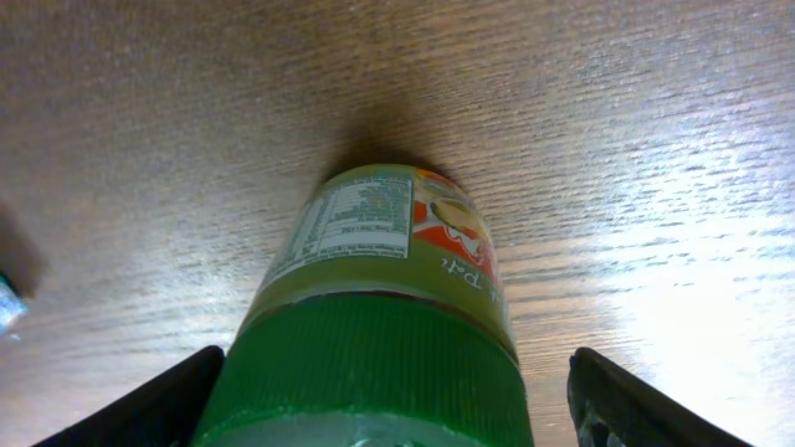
Please report the distance between the fingertips and the green-lidded jar.
a: 3.3 centimeters
b: 1.5 centimeters
Answer: a
